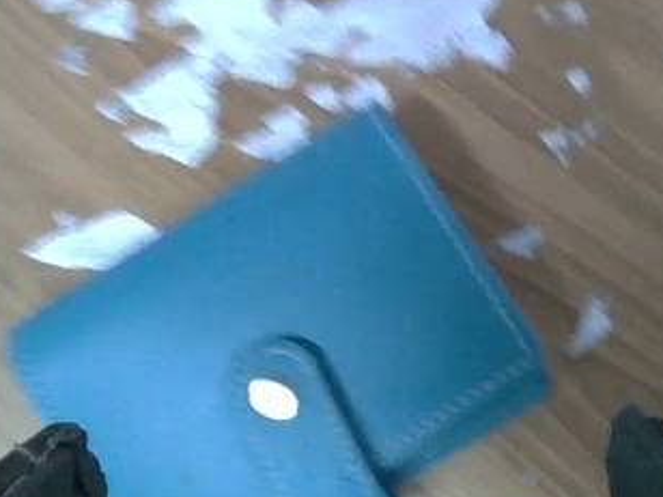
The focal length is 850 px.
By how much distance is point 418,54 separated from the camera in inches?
8.24

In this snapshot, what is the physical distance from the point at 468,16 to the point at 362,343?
8.8 cm

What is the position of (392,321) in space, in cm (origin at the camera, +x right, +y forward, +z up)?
(1.3, 18.1, -1.5)

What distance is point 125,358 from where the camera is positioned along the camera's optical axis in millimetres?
192

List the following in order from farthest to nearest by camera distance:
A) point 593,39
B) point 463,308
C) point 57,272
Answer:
1. point 57,272
2. point 593,39
3. point 463,308

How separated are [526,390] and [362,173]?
5.8cm

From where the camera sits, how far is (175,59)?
0.734 ft

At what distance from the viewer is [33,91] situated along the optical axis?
0.23 meters

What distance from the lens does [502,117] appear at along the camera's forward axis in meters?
0.20

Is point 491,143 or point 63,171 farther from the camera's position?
point 63,171

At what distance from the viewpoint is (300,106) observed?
0.702 feet

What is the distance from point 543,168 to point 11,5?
0.15 meters

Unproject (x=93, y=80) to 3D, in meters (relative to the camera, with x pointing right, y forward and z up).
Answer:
(-0.065, 0.228, 0.046)

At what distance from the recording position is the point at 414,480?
19.5cm

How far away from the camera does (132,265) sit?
19.5 cm

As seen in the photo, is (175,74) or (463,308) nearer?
(463,308)

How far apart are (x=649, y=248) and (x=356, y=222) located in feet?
0.22

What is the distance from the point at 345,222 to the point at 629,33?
85 mm

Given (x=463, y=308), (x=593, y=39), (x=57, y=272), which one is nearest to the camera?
(x=463, y=308)

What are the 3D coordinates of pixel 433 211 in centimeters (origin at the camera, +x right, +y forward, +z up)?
(2.2, 18.2, 0.8)

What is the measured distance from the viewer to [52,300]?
221 millimetres

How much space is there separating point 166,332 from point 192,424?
0.069 ft

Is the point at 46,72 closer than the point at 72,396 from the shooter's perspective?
No
